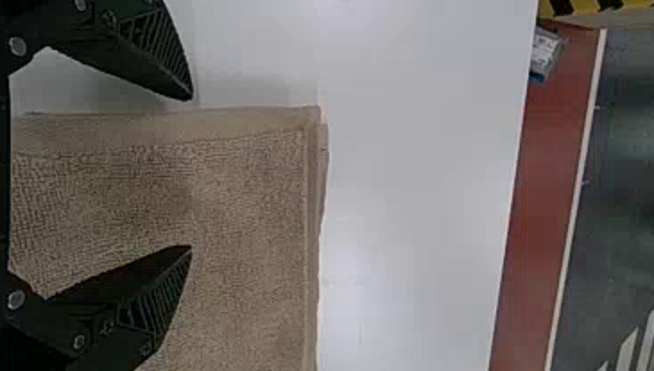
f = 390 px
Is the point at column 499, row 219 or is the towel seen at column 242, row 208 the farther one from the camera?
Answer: Farther: the point at column 499, row 219
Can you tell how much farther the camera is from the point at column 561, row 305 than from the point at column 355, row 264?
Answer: About 261.1cm further away.
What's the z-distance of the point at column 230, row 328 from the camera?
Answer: The point at column 230, row 328 sits about 23.5cm away.
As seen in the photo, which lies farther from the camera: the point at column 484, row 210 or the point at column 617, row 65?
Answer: The point at column 617, row 65 is deeper.
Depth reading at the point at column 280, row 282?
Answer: It's roughly 24.7cm from the lens.
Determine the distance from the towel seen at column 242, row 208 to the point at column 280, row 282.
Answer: About 5.7cm apart.
